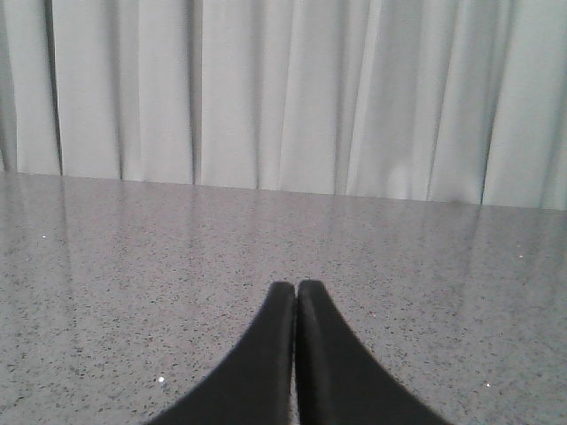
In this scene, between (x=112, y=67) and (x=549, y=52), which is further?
(x=112, y=67)

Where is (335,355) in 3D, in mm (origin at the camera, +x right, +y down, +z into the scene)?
(11, 30, 81)

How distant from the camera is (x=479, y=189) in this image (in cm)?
76.6

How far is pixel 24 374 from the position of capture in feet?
0.962

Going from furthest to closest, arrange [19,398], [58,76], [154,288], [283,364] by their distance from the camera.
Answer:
[58,76]
[154,288]
[19,398]
[283,364]

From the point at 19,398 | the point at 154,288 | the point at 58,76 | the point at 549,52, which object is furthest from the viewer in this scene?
the point at 58,76

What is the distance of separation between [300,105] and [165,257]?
1.234 feet

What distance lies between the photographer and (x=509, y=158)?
0.737 meters

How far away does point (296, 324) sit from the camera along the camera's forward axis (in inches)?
3.88

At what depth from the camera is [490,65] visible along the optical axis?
0.715 m

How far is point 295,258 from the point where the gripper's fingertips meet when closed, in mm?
385

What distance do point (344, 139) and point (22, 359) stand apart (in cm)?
59.0

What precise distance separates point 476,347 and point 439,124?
1.546ft

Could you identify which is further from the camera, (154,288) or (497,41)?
(497,41)

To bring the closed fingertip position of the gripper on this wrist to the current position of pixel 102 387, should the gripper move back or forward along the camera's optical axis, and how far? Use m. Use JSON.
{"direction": "forward", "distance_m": 0.164}

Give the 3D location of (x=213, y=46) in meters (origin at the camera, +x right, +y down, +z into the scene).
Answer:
(-0.099, -0.245, 0.727)

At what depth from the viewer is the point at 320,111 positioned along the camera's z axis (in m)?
0.747

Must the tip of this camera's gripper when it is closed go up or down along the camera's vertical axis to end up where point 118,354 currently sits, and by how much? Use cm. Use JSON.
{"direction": "down", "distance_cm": 8.5}

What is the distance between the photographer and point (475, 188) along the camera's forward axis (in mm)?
766

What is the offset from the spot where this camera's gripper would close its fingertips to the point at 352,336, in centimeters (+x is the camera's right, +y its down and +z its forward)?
(1.6, -0.1, -3.1)

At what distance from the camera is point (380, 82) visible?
724 millimetres

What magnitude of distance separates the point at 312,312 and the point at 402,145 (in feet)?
2.337

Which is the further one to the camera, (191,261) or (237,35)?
(237,35)

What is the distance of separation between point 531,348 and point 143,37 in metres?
0.680

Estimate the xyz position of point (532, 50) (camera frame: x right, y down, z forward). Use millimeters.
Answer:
(405, -226, 690)

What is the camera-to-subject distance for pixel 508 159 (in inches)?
29.08

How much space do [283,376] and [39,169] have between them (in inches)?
33.80
